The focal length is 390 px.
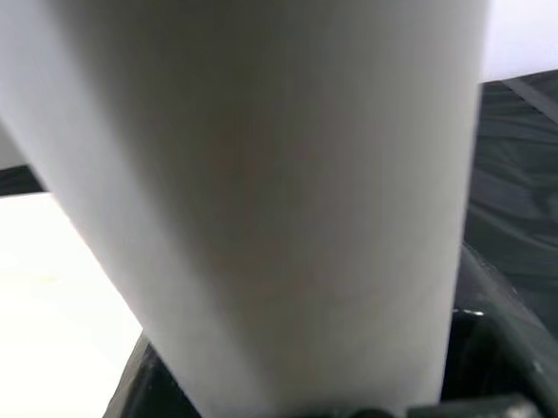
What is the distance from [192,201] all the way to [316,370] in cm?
3.4

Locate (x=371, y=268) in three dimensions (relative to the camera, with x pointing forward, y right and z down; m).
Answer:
(0.056, 0.013, 0.009)

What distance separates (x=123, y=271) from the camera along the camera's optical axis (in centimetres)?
6.0

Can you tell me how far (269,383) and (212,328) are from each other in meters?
0.014

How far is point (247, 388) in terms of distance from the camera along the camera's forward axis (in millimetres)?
65

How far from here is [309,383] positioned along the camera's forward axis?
63mm

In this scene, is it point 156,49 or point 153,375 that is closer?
point 156,49

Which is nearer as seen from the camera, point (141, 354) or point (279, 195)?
point (279, 195)

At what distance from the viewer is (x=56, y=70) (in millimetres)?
45

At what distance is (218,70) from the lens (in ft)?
0.143

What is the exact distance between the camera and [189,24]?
0.041m

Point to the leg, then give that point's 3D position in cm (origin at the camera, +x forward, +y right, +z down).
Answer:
[255,187], at (4.9, -0.3, -0.3)

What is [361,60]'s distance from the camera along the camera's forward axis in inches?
1.81

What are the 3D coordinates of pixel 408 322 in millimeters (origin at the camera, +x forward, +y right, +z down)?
(62, 21, 18)

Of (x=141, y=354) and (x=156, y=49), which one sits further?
(x=141, y=354)

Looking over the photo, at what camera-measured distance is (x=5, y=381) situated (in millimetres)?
202
